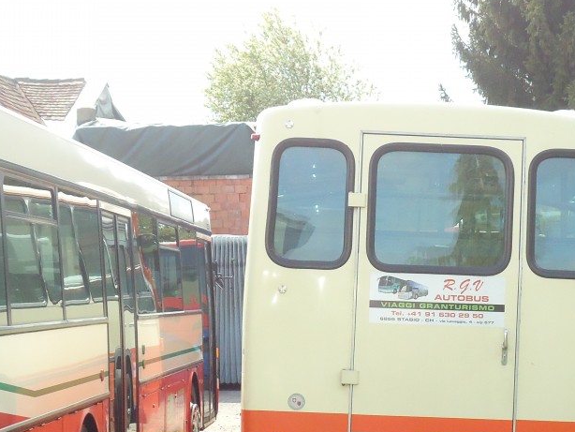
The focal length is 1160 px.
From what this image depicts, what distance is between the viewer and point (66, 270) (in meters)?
8.09

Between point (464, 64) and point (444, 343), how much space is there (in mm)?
23471

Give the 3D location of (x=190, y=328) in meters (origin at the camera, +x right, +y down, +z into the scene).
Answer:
(-1.07, 1.24, 12.88)

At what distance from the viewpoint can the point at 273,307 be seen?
23.5 feet

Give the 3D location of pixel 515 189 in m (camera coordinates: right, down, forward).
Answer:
(1.42, -0.17, 7.17)

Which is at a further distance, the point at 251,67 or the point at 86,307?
the point at 251,67

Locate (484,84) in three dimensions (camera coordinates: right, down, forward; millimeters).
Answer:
(5019, -3345, 29444)

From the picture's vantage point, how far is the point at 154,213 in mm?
11372

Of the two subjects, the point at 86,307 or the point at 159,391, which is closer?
the point at 86,307

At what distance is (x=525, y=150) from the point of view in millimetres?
7210

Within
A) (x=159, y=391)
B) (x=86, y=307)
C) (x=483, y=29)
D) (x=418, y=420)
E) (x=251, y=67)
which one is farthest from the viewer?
(x=251, y=67)

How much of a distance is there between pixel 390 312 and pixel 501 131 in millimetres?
1335

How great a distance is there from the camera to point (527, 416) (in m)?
6.93

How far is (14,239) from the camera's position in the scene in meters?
6.96

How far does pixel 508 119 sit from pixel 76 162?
3.26 m

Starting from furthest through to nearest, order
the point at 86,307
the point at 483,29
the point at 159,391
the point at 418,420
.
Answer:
the point at 483,29
the point at 159,391
the point at 86,307
the point at 418,420

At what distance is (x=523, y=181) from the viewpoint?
23.5 feet

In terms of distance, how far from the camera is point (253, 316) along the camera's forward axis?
714cm

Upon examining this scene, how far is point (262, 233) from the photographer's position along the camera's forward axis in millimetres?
7262

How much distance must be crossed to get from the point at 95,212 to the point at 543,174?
143 inches

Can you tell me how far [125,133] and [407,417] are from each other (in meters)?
19.6

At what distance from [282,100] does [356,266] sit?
6029cm

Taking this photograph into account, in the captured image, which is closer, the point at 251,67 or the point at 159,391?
the point at 159,391
